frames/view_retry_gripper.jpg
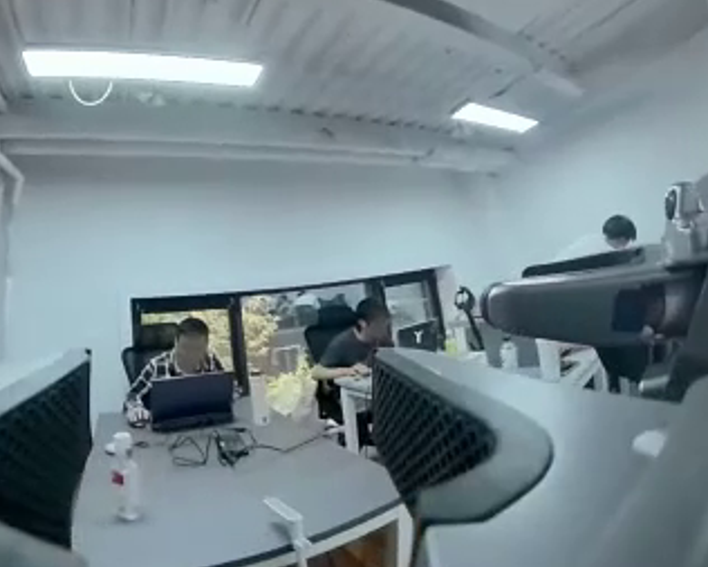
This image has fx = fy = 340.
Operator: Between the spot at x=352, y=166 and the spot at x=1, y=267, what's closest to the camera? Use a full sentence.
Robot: Between the spot at x=1, y=267 and the spot at x=352, y=166, the nearer to the camera turns out to be the spot at x=1, y=267.
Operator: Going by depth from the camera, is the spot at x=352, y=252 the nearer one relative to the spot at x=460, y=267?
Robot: yes
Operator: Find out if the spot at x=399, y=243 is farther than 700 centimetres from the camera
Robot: no
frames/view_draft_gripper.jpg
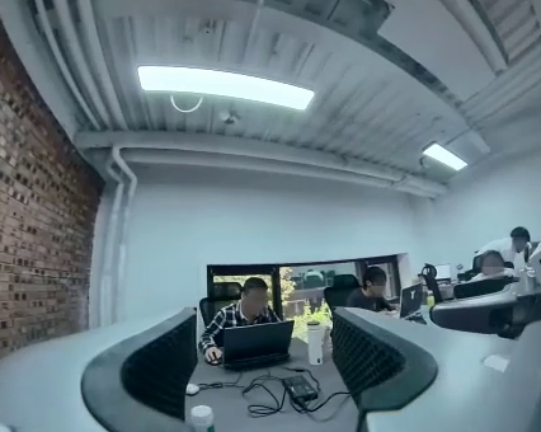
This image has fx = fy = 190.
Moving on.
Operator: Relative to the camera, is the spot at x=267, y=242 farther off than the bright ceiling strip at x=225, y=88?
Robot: yes
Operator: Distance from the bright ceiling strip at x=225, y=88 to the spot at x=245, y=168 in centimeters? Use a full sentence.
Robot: The distance from the spot at x=245, y=168 to the bright ceiling strip at x=225, y=88 is 102 centimetres.
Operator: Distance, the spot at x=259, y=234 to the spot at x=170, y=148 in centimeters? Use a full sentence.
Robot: Going straight from the spot at x=259, y=234 to the spot at x=170, y=148 covers 143 centimetres.
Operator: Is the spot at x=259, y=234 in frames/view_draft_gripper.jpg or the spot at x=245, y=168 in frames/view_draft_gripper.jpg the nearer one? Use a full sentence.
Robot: Between the spot at x=259, y=234 in frames/view_draft_gripper.jpg and the spot at x=245, y=168 in frames/view_draft_gripper.jpg, the one that comes first in depth is the spot at x=245, y=168 in frames/view_draft_gripper.jpg.
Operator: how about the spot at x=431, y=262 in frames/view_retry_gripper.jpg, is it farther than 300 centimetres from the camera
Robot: yes
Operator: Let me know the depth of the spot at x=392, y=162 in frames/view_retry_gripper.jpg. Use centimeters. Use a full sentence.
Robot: Along the camera's viewing axis, the spot at x=392, y=162 in frames/view_retry_gripper.jpg is 324 centimetres out.
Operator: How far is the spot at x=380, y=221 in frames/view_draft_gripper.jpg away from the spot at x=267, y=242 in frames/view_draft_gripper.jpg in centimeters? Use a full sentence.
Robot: As the crow flies, the spot at x=380, y=221 in frames/view_draft_gripper.jpg to the spot at x=267, y=242 in frames/view_draft_gripper.jpg is 220 centimetres.
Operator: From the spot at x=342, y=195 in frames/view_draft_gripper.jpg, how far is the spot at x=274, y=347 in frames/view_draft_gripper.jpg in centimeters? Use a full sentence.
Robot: The direct distance between the spot at x=342, y=195 in frames/view_draft_gripper.jpg and the spot at x=274, y=347 in frames/view_draft_gripper.jpg works out to 270 centimetres.
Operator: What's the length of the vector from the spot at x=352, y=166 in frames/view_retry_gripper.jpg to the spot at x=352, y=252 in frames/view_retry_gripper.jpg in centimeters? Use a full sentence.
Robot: The spot at x=352, y=166 in frames/view_retry_gripper.jpg and the spot at x=352, y=252 in frames/view_retry_gripper.jpg are 96 centimetres apart.
